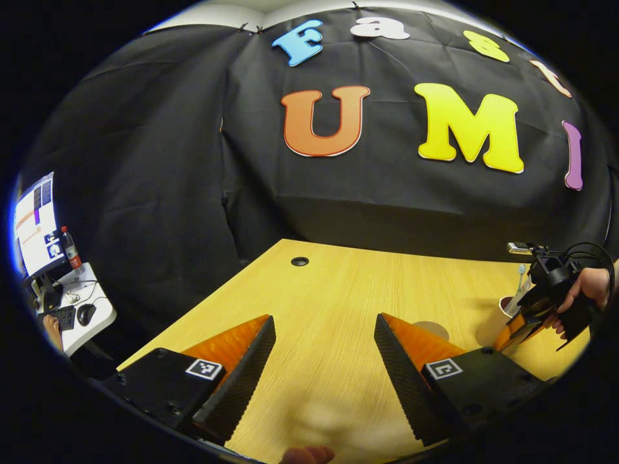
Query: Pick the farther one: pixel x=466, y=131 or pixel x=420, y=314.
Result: pixel x=466, y=131
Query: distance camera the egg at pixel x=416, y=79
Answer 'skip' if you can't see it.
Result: skip
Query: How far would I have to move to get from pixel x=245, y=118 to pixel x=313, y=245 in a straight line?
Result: roughly 564 millimetres
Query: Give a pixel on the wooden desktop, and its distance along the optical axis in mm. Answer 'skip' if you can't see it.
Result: x=331, y=290, 436 millimetres
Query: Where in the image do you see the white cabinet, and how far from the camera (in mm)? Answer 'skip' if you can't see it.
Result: skip
